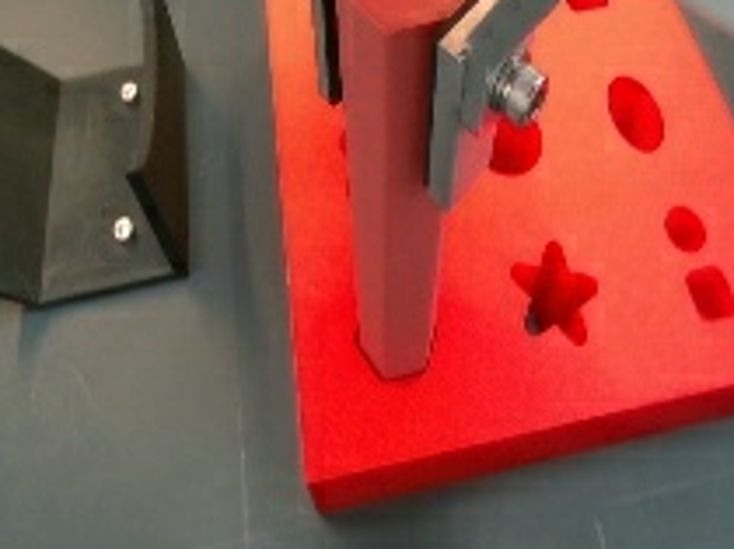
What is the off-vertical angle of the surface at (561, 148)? about 89°
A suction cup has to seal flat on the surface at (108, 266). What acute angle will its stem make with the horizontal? about 89°
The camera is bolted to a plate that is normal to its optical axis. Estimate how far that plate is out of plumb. about 64°
